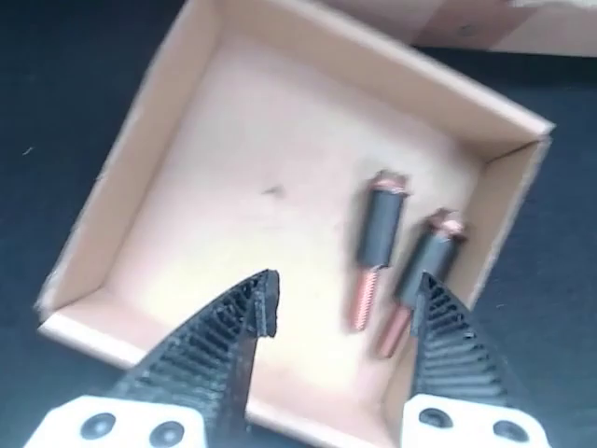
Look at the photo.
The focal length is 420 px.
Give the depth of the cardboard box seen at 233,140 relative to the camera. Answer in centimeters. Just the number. 20.5
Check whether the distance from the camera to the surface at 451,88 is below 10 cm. Nope.
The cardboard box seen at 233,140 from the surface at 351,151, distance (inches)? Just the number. 2.3
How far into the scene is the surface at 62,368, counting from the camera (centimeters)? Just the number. 20.6
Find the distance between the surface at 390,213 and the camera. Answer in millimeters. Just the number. 193
